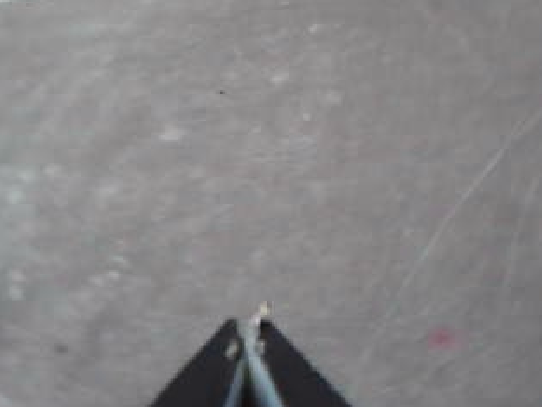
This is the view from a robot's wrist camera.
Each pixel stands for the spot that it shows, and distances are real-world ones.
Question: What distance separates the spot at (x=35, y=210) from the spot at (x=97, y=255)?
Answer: My estimate is 3 inches.

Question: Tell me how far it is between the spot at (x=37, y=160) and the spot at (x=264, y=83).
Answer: Straight line: 6 inches.

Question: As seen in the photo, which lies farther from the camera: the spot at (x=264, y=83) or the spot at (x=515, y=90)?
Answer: the spot at (x=264, y=83)

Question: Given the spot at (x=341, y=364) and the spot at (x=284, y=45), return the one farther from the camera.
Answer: The spot at (x=284, y=45) is farther.

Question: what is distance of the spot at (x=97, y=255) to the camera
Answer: 15 inches, roughly.

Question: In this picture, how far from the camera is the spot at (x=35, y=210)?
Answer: Close to 17 inches.

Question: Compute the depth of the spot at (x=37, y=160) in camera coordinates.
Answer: Somewhere near 19 inches.

